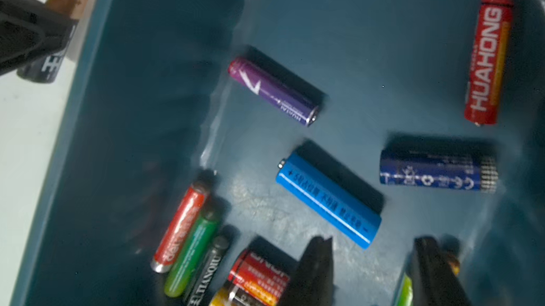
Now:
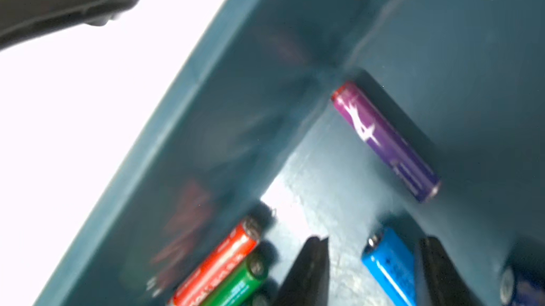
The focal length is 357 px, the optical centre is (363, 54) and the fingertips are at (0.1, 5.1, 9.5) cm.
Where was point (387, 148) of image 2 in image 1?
[273, 94]
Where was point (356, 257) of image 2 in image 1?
[275, 181]
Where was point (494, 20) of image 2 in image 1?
out of view
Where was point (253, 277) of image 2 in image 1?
[208, 221]
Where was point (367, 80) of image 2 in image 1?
[253, 52]
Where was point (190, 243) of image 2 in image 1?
[154, 209]
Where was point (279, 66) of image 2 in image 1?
[168, 57]
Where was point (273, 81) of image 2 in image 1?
[168, 69]
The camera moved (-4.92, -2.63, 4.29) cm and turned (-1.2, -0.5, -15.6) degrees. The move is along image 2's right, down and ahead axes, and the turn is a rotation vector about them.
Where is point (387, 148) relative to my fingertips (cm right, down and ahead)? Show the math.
Match in image 1: (273, 94)
Lens distortion: small
Corrected for the turn = (273, 94) rotated by (1.2, 0.5, 15.6) degrees = (270, 61)
Shift in x = 270 - 387 = -117 px
Pixels from centre = 270 - 363 = -93 px
Depth = (focal length * move right - pixels from centre * move ahead) / shift = (357 * (-4.92) - (-93) * 4.29) / (-117) = (-1756.44 - (-398.97)) / (-117) = -1357.47 / (-117) = 11.6 cm
Right of the camera ≈ 0.8 cm
Down from the camera ≈ 2.8 cm
Offset = (right, down, depth) - fingertips = (0.8, 2.8, 11.6) - (0.1, 5.1, 9.5) = (0.7, -2.3, 2.1) cm
If I closed now, would that point be between the fingertips? no
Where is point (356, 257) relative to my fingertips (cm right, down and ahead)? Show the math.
Match in image 1: (275, 181)
Lens distortion: small
Corrected for the turn = (275, 181) rotated by (1.2, 0.5, 15.6) degrees = (249, 145)
Shift in y = 145 - 257 = -112 px
Pixels from centre = 145 - 54 = 91 px
Depth = (focal length * move down - pixels from centre * move ahead) / shift = (357 * (-2.63) - 91 * 4.29) / (-112) = (-938.91 - 390.39) / (-112) = -1329.3 / (-112) = 11.9 cm
Right of the camera ≈ -0.2 cm
Down from the camera ≈ 6.3 cm
Offset = (right, down, depth) - fingertips = (-0.2, 6.3, 11.9) - (0.1, 5.1, 9.5) = (-0.3, 1.2, 2.4) cm
If I closed now, would that point be between the fingertips? no
